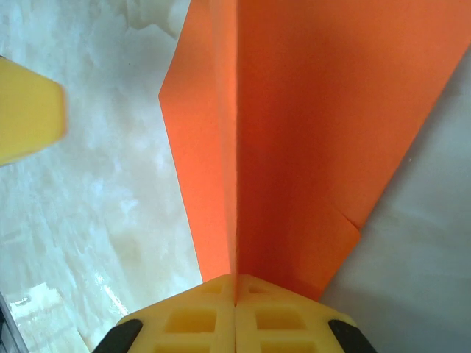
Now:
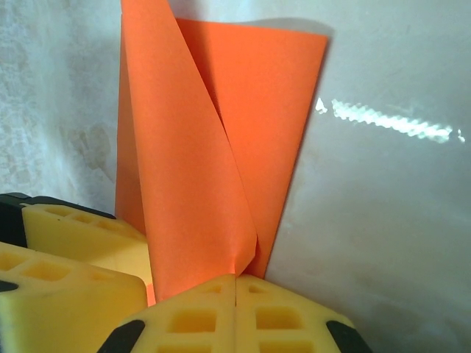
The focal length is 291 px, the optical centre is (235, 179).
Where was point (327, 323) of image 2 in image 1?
on the gripper
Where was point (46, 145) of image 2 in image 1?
[57, 17]
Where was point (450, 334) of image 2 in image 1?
out of view
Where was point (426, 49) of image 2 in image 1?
out of view
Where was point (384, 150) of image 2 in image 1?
out of view
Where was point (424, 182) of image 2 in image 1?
out of view
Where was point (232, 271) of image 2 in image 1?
moved
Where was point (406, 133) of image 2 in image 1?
out of view
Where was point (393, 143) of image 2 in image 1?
out of view
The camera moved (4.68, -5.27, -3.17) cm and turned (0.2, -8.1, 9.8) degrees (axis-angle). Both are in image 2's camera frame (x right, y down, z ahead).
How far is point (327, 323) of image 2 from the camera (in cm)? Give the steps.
Match in image 1: it moves with the camera, so can't triangulate
Depth by eye ~ 6.2 cm
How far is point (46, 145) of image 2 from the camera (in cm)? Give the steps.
Match in image 1: (57, 17)
Lens distortion: small
Corrected for the turn = (57, 17) rotated by (-0.2, 8.1, -9.8) degrees = (87, 57)
Parallax in y = 57 - 145 = -88 px
Pixels from centre = 57 - 179 = -122 px
Depth = (focal length * move down - pixels from centre * move ahead) / parallax = (291 * (-5.27) - (-122) * (-3.17)) / (-88) = (-1533.57 - 386.74) / (-88) = -1920.31 / (-88) = 21.8 cm
